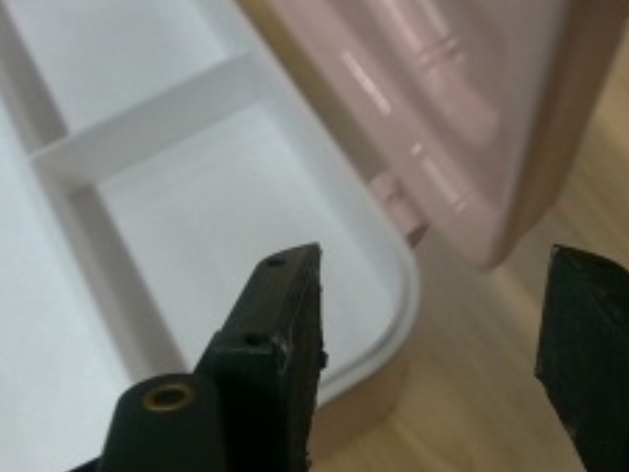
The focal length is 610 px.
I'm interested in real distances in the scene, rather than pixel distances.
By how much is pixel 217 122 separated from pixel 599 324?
0.532 feet

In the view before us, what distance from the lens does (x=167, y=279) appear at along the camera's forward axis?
194mm

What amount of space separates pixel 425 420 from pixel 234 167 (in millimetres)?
142

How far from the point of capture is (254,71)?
8.15 inches

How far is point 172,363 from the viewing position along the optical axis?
18.1cm

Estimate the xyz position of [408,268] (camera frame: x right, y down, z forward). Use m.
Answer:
(0.025, 0.008, 0.157)

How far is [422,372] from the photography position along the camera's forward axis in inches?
10.85

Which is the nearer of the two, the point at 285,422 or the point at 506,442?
the point at 285,422

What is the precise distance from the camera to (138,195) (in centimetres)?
20.8

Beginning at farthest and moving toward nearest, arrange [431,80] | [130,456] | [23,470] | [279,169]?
[279,169] > [23,470] > [431,80] > [130,456]

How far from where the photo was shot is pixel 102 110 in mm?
226

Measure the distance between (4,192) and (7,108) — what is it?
0.029m

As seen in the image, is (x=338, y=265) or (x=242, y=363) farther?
(x=338, y=265)

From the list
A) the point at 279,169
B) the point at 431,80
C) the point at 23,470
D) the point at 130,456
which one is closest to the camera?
the point at 130,456

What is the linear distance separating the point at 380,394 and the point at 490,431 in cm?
5.2

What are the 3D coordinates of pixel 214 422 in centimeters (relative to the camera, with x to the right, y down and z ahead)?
(-1.1, 2.1, 6.7)

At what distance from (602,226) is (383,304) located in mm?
172

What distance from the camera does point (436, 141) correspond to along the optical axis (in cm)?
15.8

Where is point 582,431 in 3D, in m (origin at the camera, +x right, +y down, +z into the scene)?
(0.038, 0.028, 0.082)

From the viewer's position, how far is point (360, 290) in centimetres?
18.4

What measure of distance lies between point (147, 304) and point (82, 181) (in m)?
0.049

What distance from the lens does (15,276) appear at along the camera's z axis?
202 mm
